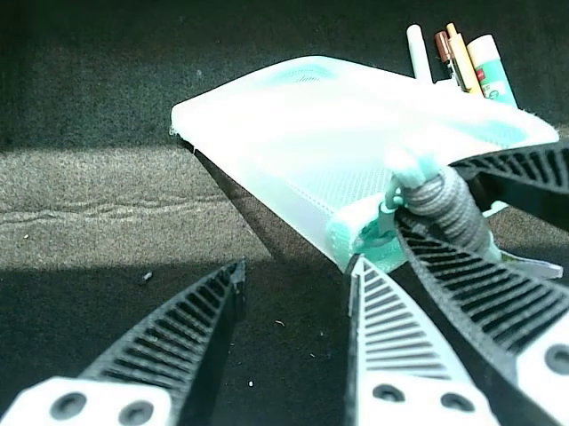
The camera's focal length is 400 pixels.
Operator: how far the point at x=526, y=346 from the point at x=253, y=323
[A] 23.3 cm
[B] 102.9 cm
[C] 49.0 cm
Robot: [A]
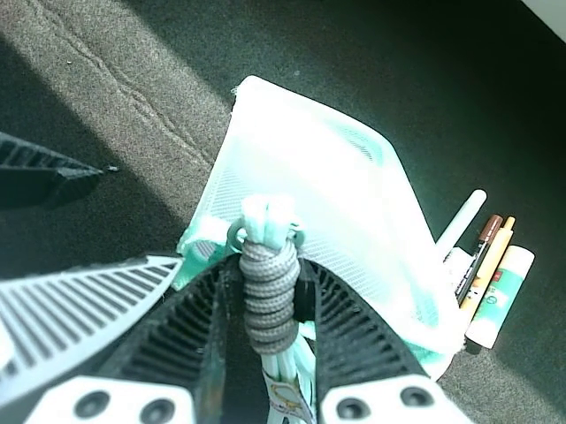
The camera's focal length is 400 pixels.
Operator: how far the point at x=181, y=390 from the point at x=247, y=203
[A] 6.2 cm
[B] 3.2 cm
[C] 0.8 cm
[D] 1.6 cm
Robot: [A]
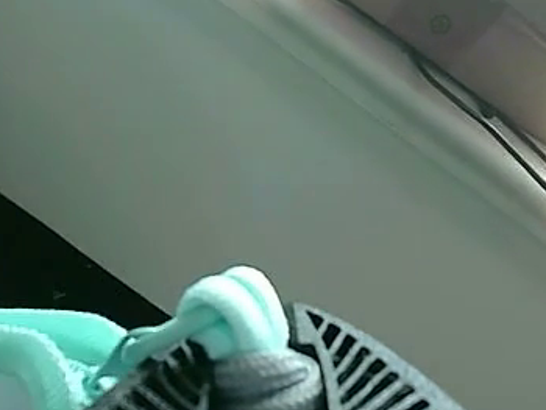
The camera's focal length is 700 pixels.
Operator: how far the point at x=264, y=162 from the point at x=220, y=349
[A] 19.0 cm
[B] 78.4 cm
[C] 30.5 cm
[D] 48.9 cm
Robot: [C]
